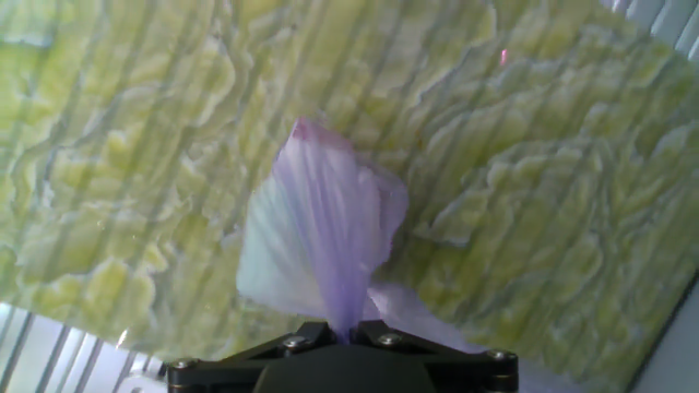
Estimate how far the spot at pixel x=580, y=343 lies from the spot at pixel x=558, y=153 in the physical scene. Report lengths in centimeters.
26.7 cm
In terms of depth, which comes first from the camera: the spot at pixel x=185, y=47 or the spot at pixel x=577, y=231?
The spot at pixel x=185, y=47
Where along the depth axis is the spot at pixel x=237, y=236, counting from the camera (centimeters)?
57.9 cm
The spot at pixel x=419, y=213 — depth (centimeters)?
60.4 cm
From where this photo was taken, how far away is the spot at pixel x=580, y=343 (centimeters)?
67.3 cm
